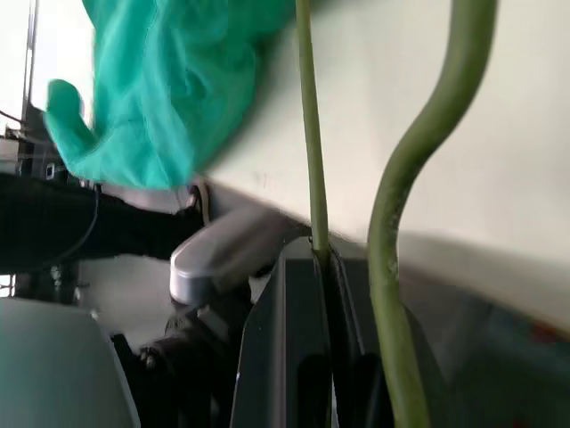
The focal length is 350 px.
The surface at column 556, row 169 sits 8 cm from the camera.
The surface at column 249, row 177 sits 17 cm from the camera.
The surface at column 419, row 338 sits 6 cm from the camera.
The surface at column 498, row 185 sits 9 cm from the camera.
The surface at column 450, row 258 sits 10 cm from the camera.
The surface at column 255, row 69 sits 17 cm from the camera.
